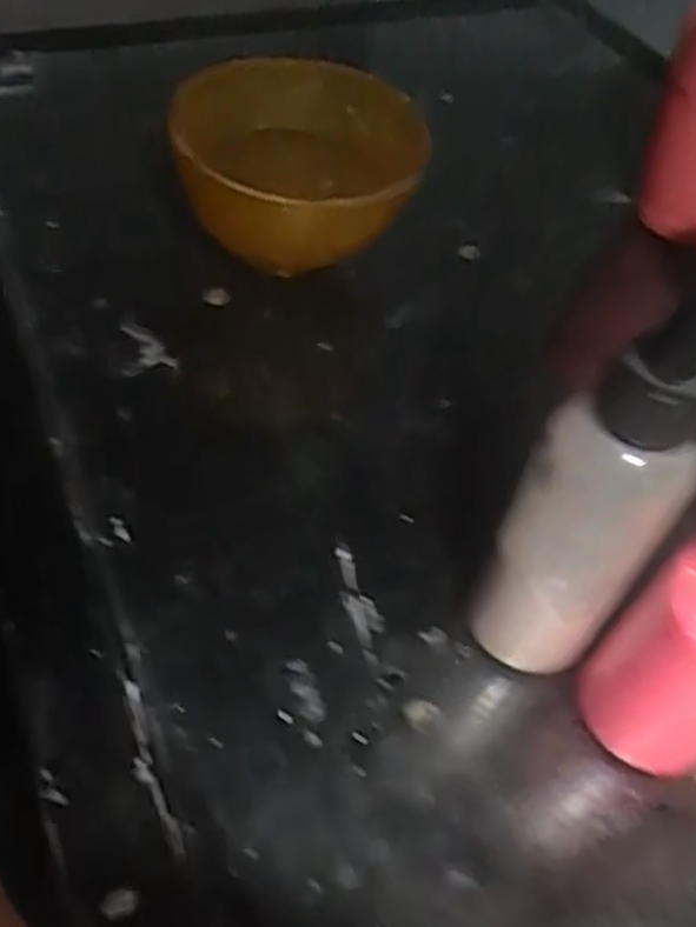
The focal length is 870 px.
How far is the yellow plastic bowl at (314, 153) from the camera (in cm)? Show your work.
Endpoints: (171, 153), (430, 153)
Actual size ≈ 11.6 cm
Apparent size = 430 - 171 = 259 px
Distance = focal length * actual size / apparent size = 870 * 11.6 / 259 = 39.0 cm
